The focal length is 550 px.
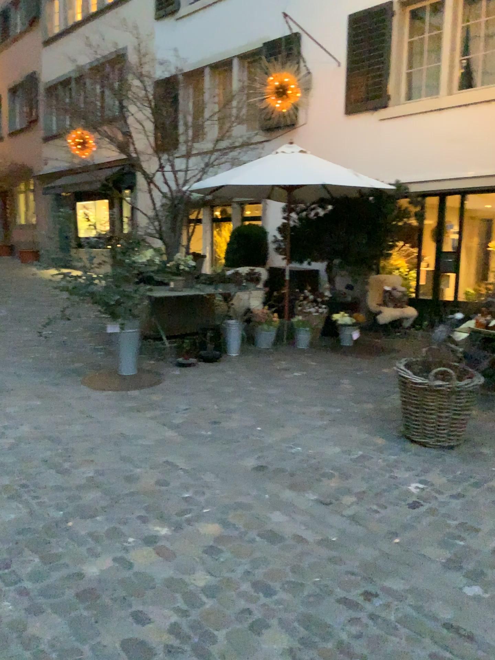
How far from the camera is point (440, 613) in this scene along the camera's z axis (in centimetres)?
205

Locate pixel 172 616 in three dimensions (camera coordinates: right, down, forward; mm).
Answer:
(-258, 1026, 1911)

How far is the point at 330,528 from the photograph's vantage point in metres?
2.61

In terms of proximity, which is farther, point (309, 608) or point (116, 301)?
point (116, 301)

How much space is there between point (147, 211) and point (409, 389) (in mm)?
2673

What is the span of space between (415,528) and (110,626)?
151 cm

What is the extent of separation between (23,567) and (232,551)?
835 millimetres

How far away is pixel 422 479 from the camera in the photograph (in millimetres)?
3211

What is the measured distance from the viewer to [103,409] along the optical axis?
13.4ft

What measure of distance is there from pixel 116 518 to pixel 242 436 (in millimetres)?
1338

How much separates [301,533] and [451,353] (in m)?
2.87

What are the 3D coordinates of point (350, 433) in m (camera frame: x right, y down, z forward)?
(0.74, 0.78, 3.88)

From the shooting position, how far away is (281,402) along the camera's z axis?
448 cm

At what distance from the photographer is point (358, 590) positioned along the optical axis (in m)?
2.13

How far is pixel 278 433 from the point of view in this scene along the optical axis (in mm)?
3818

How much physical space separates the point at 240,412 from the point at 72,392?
4.59 ft

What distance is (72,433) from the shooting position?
3.57 m

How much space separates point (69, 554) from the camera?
2240mm

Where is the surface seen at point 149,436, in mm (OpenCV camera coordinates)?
(-647, 754, 3645)

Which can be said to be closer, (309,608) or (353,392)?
(309,608)
